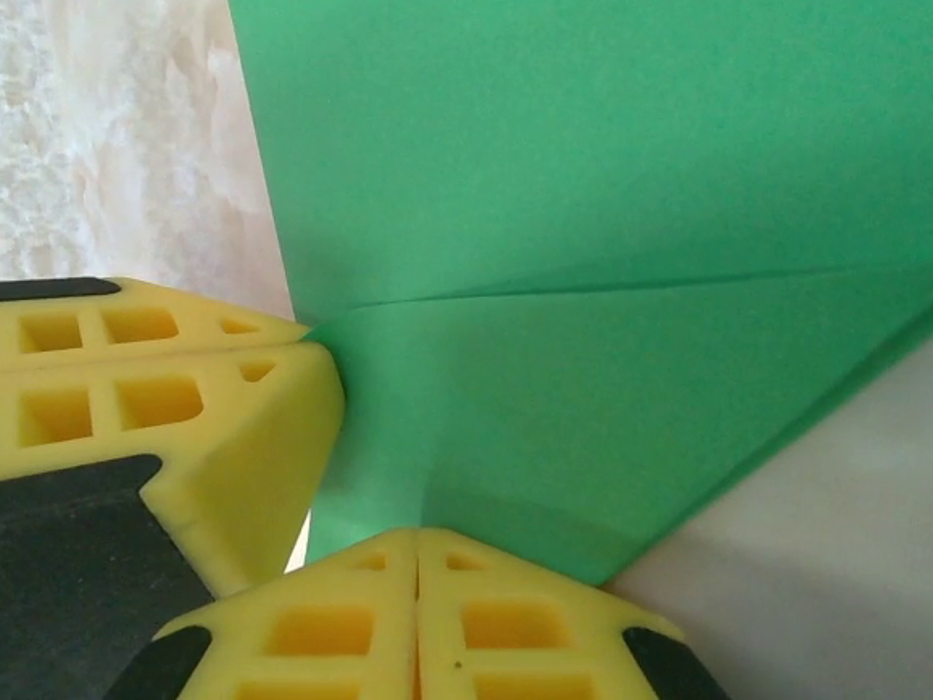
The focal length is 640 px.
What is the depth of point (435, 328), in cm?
8.3
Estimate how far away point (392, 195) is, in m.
0.087
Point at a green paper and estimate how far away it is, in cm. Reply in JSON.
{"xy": [551, 426], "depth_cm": 7.3}
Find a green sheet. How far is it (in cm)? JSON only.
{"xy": [522, 112], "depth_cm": 7.0}
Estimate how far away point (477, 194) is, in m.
0.076
